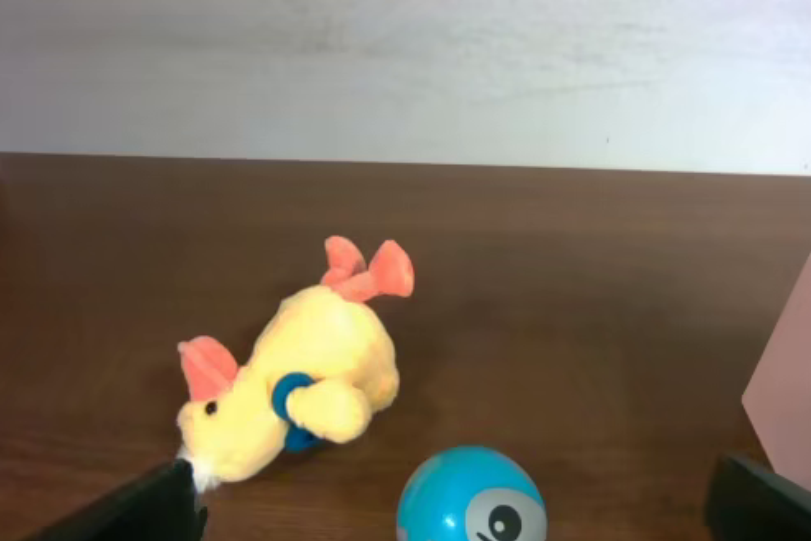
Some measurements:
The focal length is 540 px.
Leave the leftmost of the two items and take the other. Which one gets taken, the blue ball or the yellow plush duck? Answer in JSON. -> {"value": "the blue ball"}
To touch the yellow plush duck and then the blue ball, should the gripper travel to the left or right? Answer in JSON. -> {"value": "right"}
Turn the image a quarter turn counterclockwise. Which of the blue ball or the yellow plush duck would then be further left? Answer in JSON. -> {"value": "the yellow plush duck"}
If rows were numbered upward starting from the bottom edge, which of the blue ball or the yellow plush duck would be in a higher-numbered row? Answer in JSON. -> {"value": "the yellow plush duck"}
